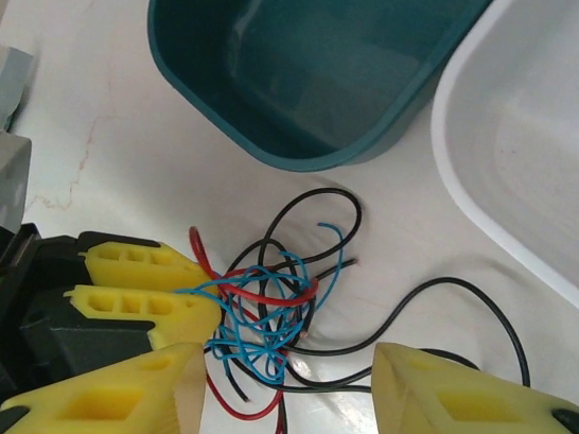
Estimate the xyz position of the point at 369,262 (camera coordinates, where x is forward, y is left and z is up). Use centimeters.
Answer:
(23.7, -4.5, -2.6)

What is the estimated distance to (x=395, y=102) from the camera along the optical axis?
0.167 meters

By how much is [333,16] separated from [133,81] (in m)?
0.172

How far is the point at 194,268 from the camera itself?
0.724 feet

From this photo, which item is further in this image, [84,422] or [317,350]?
[317,350]

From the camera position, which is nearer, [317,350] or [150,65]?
[317,350]

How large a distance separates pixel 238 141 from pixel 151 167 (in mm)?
141

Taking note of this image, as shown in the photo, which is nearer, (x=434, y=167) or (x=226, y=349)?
(x=434, y=167)

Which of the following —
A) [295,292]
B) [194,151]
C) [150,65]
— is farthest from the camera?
[150,65]

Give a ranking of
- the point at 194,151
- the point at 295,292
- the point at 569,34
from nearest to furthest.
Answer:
the point at 569,34, the point at 295,292, the point at 194,151

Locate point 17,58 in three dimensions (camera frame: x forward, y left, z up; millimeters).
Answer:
(372, 248, 144)

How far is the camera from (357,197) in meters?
0.241

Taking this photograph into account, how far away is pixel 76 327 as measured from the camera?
0.155 meters

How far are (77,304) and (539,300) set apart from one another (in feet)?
0.676

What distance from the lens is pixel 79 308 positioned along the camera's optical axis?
16.3 centimetres

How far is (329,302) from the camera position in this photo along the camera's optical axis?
247 millimetres

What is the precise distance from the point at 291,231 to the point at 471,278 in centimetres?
10.5

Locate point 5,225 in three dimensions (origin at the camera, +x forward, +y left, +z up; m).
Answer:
(0.162, 0.113, -0.003)

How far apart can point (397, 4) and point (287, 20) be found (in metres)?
0.069

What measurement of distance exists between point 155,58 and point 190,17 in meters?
0.041

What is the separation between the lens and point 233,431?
0.276 meters

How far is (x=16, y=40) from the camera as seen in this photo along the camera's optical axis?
0.406 metres

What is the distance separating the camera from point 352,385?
0.238 meters
